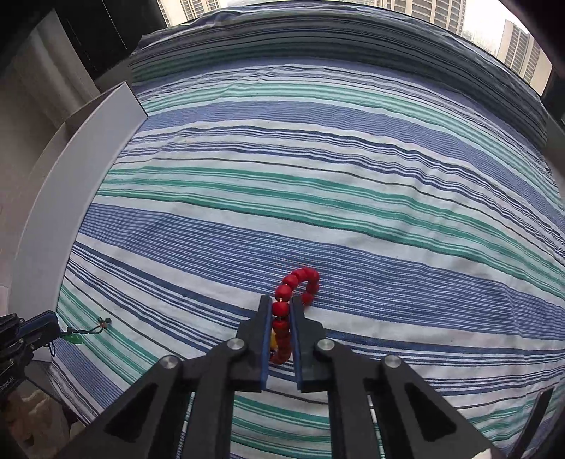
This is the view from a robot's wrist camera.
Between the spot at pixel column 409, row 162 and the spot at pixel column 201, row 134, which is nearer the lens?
The closer one is the spot at pixel column 409, row 162.
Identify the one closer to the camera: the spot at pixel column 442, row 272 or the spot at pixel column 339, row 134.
I'd say the spot at pixel column 442, row 272.
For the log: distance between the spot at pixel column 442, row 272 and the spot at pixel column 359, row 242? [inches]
Roughly 3.3 in in a straight line.
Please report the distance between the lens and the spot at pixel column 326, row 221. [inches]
The depth is 7.2 in.
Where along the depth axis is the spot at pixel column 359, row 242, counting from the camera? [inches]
Around 6.7 in.
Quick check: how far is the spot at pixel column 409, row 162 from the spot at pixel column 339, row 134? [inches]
I get 3.4 in.
